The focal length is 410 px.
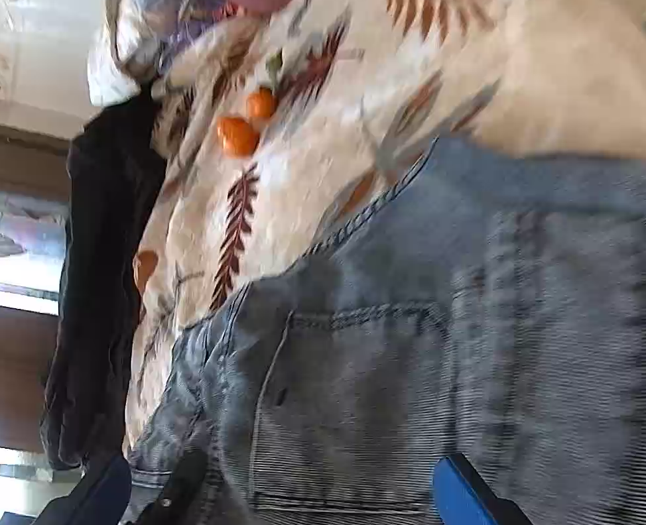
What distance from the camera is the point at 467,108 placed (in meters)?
0.20

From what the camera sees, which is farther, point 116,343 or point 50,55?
point 50,55

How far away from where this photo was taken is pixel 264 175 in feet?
1.17

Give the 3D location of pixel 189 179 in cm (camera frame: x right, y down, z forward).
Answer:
(-16.1, -10.7, 48.0)

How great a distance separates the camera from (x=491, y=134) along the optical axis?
7.36 inches

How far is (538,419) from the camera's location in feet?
0.38

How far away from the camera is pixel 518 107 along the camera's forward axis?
7.00 inches

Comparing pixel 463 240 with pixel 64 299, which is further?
pixel 64 299

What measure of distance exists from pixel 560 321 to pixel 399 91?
186mm

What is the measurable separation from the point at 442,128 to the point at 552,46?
3.19 inches

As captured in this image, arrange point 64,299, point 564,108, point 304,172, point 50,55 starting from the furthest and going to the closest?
point 50,55
point 64,299
point 304,172
point 564,108

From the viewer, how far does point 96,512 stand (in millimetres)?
69

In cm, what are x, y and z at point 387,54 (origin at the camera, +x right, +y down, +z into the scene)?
(5.0, -15.6, 27.3)

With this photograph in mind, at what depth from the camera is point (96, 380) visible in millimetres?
539

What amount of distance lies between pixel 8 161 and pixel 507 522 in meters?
1.45

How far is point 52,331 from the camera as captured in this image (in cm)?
95.8

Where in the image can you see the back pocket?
(355, 403)

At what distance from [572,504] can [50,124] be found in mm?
1520
